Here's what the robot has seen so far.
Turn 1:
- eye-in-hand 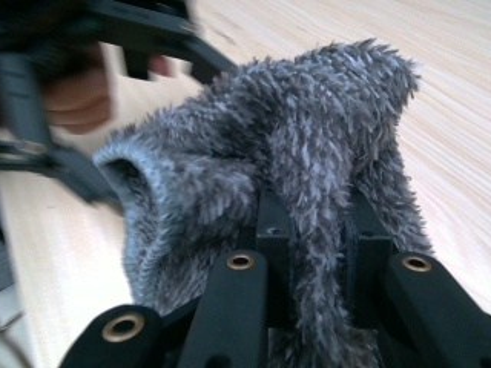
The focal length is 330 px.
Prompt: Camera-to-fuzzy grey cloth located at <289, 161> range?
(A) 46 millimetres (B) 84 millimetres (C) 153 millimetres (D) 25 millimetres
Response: B

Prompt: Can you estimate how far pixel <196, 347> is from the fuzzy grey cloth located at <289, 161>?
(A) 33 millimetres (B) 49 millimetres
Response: B

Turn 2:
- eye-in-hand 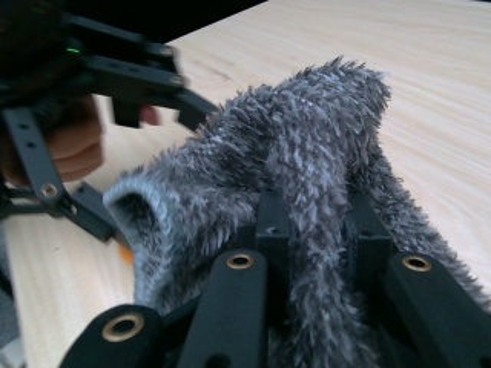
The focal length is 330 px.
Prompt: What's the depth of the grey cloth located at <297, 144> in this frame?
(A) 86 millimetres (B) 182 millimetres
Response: A

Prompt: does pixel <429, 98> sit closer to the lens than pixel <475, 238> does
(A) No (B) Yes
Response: A

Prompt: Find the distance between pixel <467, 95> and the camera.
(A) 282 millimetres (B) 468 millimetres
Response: A

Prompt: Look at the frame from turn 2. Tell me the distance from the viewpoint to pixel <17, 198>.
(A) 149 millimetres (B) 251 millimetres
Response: A

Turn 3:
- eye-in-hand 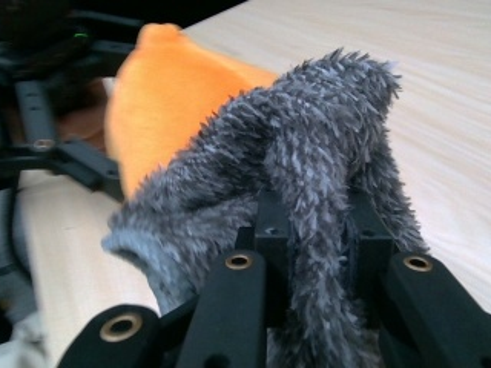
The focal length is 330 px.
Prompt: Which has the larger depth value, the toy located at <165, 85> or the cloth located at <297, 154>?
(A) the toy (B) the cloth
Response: A

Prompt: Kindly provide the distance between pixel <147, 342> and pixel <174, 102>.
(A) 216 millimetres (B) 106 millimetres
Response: B

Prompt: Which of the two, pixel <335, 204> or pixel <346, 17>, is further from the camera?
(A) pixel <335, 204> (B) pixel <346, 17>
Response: B

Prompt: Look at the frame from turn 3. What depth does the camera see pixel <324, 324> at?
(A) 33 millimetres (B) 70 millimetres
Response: B

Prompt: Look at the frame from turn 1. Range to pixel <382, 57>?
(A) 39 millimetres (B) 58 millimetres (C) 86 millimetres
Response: C

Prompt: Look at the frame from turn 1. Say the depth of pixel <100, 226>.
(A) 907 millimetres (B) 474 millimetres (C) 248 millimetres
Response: C

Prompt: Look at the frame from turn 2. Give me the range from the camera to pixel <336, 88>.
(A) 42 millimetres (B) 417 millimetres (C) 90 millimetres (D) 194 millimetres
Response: C

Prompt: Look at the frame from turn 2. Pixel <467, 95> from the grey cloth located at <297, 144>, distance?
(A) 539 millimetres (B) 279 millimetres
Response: B

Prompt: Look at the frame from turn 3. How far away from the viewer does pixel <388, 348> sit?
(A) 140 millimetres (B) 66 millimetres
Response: B

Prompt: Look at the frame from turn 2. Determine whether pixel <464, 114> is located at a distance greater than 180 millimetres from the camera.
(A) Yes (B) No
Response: A

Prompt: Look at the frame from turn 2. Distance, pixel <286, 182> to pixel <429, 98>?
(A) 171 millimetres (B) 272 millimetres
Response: B

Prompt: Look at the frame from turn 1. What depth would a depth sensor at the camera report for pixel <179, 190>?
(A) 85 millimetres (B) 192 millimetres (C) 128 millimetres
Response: A

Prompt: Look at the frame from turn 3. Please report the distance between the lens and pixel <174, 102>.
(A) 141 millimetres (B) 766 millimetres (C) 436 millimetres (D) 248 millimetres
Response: A

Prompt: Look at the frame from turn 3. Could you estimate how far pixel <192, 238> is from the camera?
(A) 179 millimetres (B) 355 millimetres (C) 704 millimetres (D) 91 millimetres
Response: D

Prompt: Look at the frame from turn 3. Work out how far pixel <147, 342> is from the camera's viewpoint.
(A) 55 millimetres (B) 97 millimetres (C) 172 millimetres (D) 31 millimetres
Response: A

